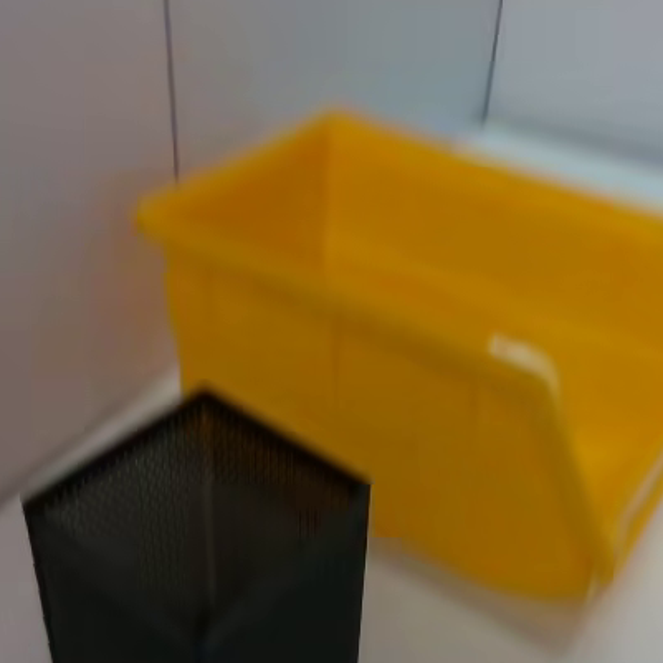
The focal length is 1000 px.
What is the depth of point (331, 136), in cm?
49.7
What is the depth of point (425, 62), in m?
0.689
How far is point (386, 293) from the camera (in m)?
0.518
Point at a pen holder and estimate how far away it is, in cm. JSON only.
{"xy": [205, 602], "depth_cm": 26.3}
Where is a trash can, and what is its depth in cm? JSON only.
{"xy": [435, 386], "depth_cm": 36.7}
